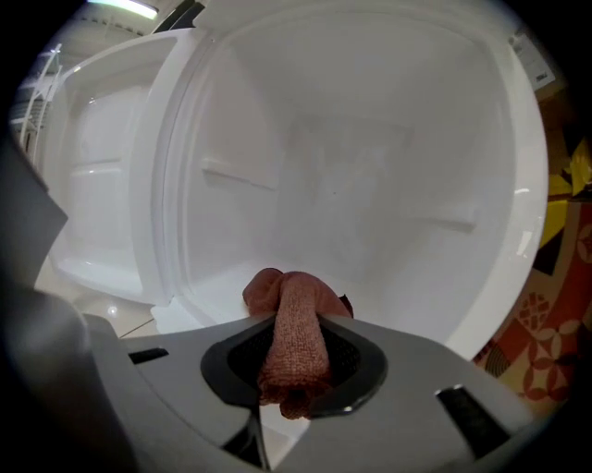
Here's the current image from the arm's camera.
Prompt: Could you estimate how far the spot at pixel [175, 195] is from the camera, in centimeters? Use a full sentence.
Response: The spot at pixel [175, 195] appears at a camera distance of 10.6 cm.

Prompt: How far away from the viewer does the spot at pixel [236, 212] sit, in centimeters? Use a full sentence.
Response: Looking through the camera, the spot at pixel [236, 212] is about 18.1 cm away.

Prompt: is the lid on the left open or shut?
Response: it's open, swung out to the left.

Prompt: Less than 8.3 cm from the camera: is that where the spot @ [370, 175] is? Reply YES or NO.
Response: NO

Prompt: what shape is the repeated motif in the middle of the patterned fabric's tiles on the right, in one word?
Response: petals

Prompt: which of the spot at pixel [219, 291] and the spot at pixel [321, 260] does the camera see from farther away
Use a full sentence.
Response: Between the spot at pixel [219, 291] and the spot at pixel [321, 260], the one lying at greater depth is the spot at pixel [321, 260].

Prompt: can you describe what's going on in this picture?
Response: a grey gripper is holding a reddish-brown cloth at the edge of a big white container, which looks empty inside. there's a white lid off to the left, and a red and cream patterned surface with some yellow bits on the right. a bright ceiling light shows in the top left corner.

